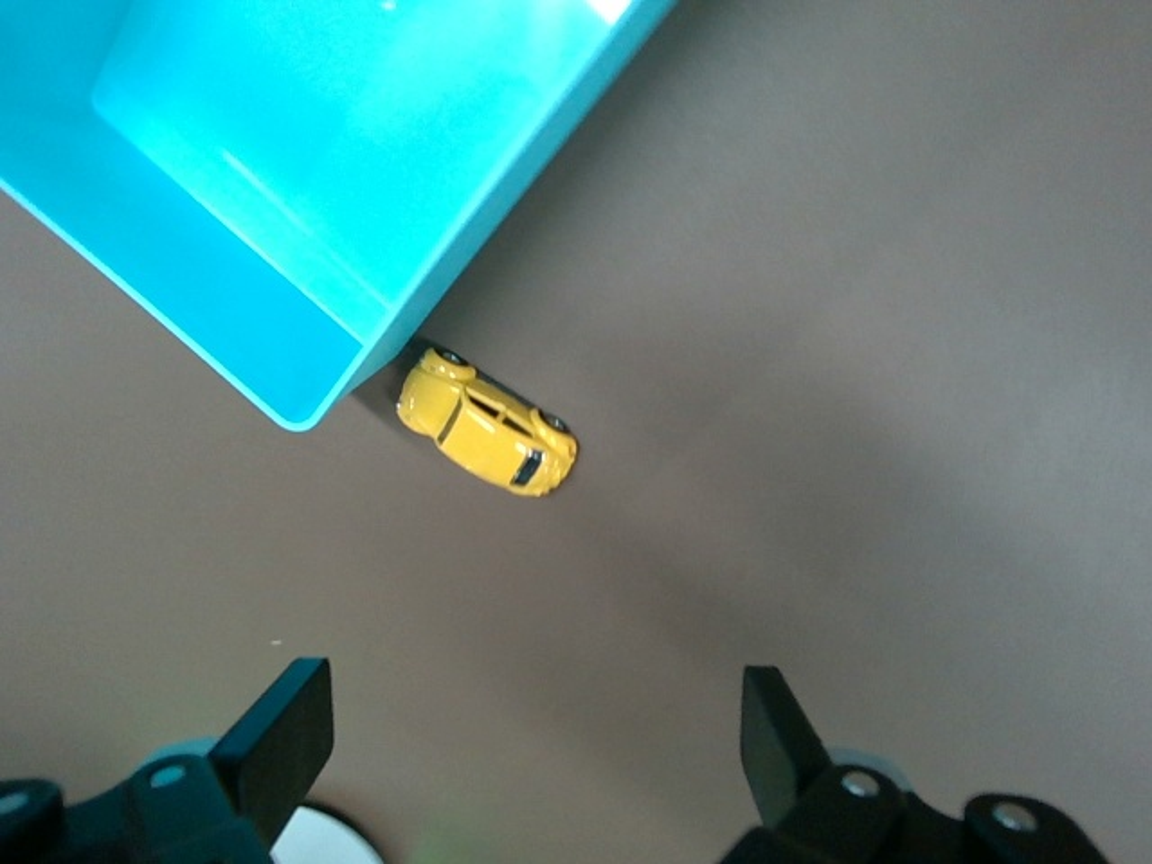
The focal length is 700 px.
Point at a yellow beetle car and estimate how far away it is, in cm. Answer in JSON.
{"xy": [497, 436], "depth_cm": 38.6}
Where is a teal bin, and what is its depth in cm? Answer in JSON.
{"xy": [285, 171], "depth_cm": 38.6}
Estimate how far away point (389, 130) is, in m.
0.37
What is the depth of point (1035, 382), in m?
0.36
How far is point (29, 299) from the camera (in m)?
0.43
